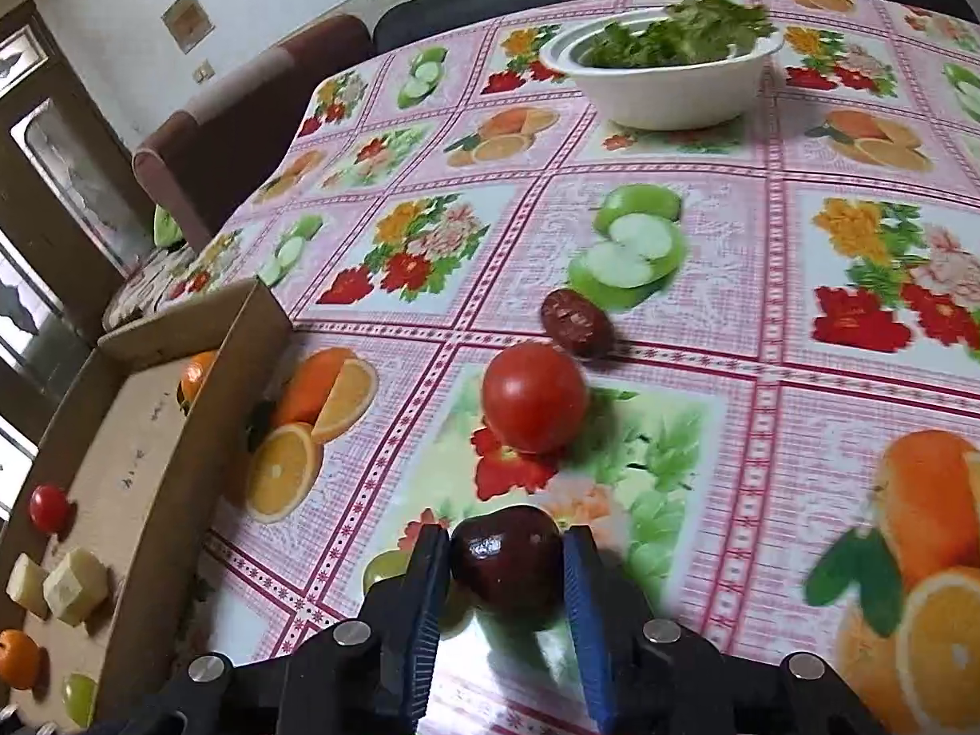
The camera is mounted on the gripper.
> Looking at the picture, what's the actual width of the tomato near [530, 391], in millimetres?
31
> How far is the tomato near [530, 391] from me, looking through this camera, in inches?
5.4
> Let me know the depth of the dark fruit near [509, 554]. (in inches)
4.6
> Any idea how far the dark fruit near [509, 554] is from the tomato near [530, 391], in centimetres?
4.6
